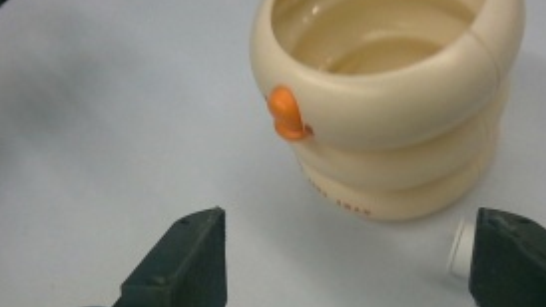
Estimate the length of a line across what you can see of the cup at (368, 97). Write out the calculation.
Actual size ≈ 9.3 cm
Edge pixels: (266, 97), (505, 97)
Size in pixels = 505 - 266 = 239 px
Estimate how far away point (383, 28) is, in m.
0.21
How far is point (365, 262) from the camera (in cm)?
21.7
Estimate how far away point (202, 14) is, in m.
0.33
